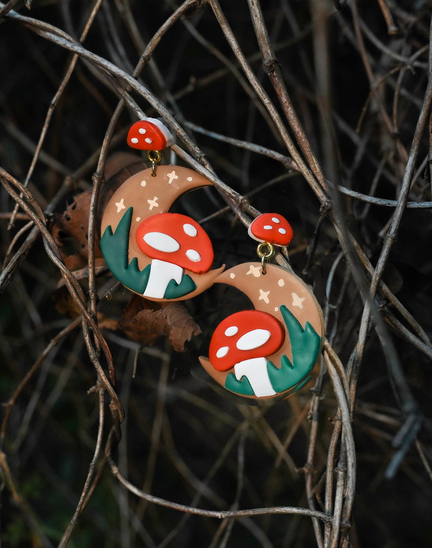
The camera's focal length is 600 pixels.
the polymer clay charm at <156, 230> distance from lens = 19.0 centimetres.
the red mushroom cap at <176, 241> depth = 19.0 centimetres.
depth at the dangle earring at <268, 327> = 17.9 centimetres.
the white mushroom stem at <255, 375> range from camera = 18.2 centimetres.
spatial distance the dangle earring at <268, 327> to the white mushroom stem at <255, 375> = 1.6 centimetres.
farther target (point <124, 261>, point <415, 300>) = Point <415, 300>.
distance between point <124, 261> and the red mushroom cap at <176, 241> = 1.8 centimetres.
